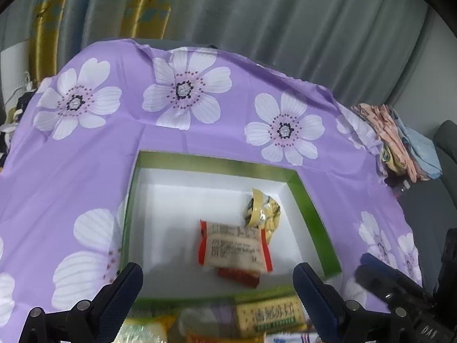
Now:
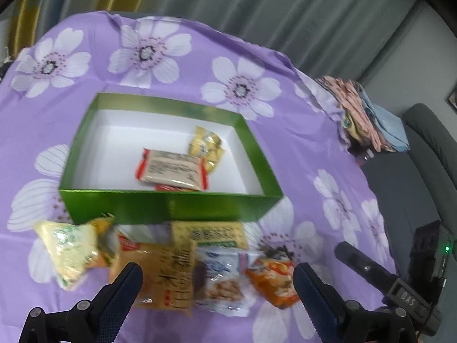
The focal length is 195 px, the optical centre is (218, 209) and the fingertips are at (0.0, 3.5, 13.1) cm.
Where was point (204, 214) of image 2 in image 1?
[267, 294]
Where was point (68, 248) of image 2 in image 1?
out of view
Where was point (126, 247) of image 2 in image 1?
out of view
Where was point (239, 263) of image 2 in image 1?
out of view
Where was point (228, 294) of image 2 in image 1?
out of view
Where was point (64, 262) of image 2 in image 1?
out of view
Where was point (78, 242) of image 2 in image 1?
[148, 339]
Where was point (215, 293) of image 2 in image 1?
out of view
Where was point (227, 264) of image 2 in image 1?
out of view
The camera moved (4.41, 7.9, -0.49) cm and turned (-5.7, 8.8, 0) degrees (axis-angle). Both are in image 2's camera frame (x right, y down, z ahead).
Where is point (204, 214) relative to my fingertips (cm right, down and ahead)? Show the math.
Same point in image 1: (267, 294)
Lens distortion: too large to triangulate
Depth: about 24.1 cm
Right of the camera = (x - centre x) * depth / focal length = (204 - 218) * 24.1 / 195 = -1.7 cm
Down from the camera = (y - centre y) * depth / focal length = (214 - 209) * 24.1 / 195 = 0.6 cm
From the fingertips = (right, down, depth) - fingertips = (-1.7, 0.6, 24.1) - (0.0, 3.5, 13.1) = (-1.7, -2.9, 11.0) cm
Is that point where the fingertips would close? no
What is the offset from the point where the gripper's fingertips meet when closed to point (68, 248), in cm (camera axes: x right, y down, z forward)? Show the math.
Same point in image 1: out of view, so can't triangulate
Depth: about 14.6 cm
Right of the camera: about -14.6 cm
Down from the camera: about 3.8 cm
From the fingertips = (right, down, depth) - fingertips = (-14.6, 3.8, 14.6) - (0.0, 3.5, 13.1) = (-14.6, 0.3, 1.5) cm
Is that point where the fingertips would close? no
